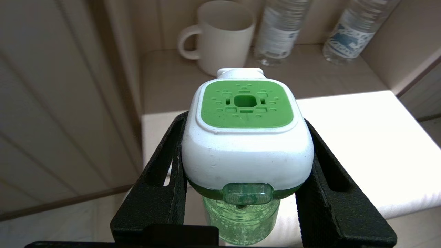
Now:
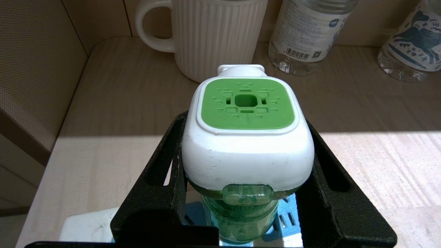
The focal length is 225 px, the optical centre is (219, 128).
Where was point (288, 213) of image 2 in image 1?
hidden
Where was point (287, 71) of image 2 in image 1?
[267, 64]
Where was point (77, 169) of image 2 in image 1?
[161, 128]
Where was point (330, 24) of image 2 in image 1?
[289, 36]
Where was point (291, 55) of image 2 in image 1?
[269, 55]
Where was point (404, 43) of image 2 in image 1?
[335, 42]
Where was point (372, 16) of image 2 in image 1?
[316, 25]
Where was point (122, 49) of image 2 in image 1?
[161, 59]
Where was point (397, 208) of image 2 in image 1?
[333, 134]
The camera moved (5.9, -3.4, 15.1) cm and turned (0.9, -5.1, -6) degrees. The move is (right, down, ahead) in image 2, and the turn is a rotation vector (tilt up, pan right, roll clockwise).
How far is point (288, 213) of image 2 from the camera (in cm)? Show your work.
Match in image 1: hidden, so can't triangulate
Depth ≈ 14.9 cm
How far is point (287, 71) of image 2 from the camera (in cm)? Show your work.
Match in image 1: (267, 64)
Lens distortion: small
Without the rotation = (267, 64) rotated by (-0.9, 5.1, 6) degrees = (295, 73)
Disparity in x = 295 - 287 = 8 px, too small to triangulate
Depth ≈ 27.9 cm
